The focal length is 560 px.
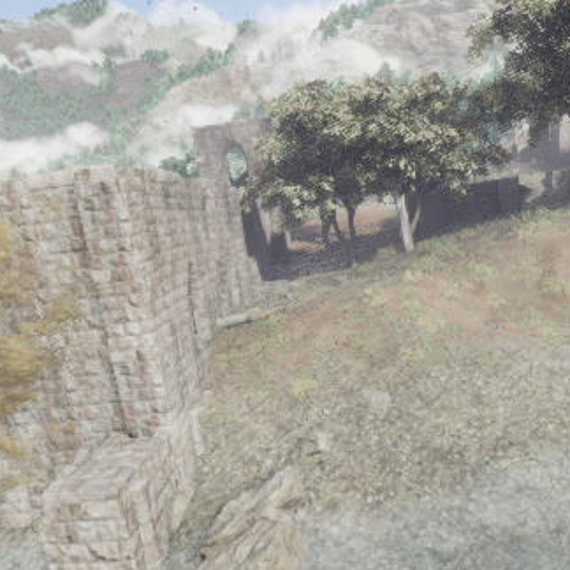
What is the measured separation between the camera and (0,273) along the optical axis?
14846 millimetres

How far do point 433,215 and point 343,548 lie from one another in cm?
2764

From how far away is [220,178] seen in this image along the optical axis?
4446 cm

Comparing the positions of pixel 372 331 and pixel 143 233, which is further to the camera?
pixel 372 331

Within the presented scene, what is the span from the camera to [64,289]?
48.5ft

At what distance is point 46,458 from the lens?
15.5 m

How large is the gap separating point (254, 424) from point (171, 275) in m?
5.35

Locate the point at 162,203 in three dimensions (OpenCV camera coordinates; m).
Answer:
(-3.90, -2.50, 18.00)

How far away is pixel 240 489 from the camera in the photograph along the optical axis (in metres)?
15.0

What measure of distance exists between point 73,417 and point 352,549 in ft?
27.4

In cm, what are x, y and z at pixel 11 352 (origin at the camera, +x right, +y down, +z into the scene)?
(-752, 190, 1513)

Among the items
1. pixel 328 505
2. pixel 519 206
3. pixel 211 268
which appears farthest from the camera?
pixel 519 206

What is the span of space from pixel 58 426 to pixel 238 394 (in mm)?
5814

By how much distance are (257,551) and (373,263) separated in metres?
19.8

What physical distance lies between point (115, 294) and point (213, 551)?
679 centimetres

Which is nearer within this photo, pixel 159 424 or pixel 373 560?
pixel 373 560

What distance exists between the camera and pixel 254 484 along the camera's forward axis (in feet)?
49.3

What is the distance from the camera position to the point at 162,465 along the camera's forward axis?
1399 cm

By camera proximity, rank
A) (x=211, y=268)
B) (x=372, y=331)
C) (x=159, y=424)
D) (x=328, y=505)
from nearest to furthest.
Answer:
(x=328, y=505), (x=159, y=424), (x=372, y=331), (x=211, y=268)

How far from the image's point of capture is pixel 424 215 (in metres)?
36.8

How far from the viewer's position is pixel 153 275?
1518cm

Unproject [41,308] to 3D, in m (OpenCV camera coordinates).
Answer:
(-6.57, 0.69, 14.95)

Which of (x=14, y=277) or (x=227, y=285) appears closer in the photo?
(x=14, y=277)
